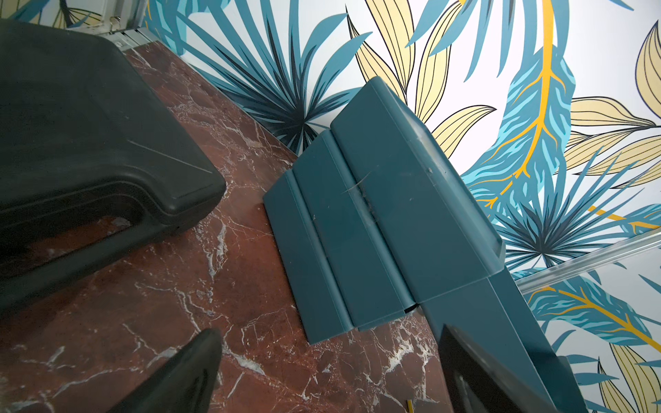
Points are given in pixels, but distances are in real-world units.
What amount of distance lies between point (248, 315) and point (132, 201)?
150 mm

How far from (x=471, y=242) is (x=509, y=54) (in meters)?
0.415

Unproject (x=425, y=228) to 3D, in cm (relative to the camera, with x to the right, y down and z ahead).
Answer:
(8.3, 1.9, 20.2)

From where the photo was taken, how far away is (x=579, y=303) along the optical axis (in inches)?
27.24

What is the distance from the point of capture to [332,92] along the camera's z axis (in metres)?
0.453

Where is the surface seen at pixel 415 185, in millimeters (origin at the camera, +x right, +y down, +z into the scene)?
(76, -17, 208)

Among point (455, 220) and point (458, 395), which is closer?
point (458, 395)

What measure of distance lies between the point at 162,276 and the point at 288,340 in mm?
149

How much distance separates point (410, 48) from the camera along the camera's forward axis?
0.406 meters

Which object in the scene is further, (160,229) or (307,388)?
(307,388)

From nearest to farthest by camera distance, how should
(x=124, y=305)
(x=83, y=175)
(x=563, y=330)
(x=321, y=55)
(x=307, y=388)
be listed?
(x=83, y=175) → (x=124, y=305) → (x=307, y=388) → (x=321, y=55) → (x=563, y=330)

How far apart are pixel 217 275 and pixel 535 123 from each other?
640 millimetres

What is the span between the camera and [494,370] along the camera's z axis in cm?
6.9

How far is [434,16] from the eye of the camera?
37.8 centimetres

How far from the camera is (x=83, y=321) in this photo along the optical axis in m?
0.168

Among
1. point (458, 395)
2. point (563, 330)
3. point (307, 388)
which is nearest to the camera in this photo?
point (458, 395)

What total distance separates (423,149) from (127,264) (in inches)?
11.01

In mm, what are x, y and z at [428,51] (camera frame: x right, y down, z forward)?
(174, -256, 409)

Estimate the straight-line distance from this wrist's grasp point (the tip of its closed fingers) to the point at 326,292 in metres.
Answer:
0.174

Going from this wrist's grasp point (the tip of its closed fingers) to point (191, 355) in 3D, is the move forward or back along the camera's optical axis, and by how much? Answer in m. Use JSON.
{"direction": "back", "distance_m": 0.018}

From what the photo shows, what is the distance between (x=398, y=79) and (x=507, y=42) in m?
0.185

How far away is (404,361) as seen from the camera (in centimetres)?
40.5

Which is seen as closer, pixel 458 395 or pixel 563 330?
pixel 458 395

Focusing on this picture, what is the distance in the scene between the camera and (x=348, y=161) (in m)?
0.256

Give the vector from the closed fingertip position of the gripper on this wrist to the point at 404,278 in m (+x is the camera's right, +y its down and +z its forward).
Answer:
(0.069, 0.013, 0.120)

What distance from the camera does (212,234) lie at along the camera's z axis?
272 millimetres

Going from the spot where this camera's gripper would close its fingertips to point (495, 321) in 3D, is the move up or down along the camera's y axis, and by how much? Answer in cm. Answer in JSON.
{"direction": "down", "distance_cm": 3.1}
